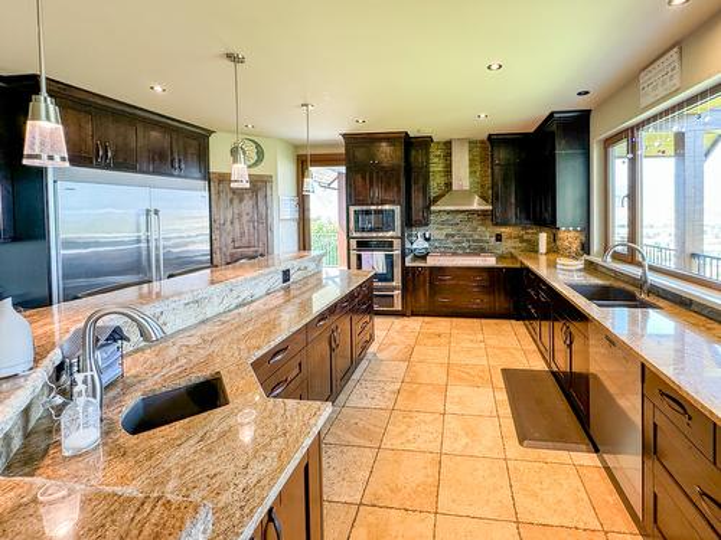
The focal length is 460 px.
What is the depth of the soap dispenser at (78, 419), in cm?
122.6
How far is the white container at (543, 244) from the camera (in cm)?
628.9
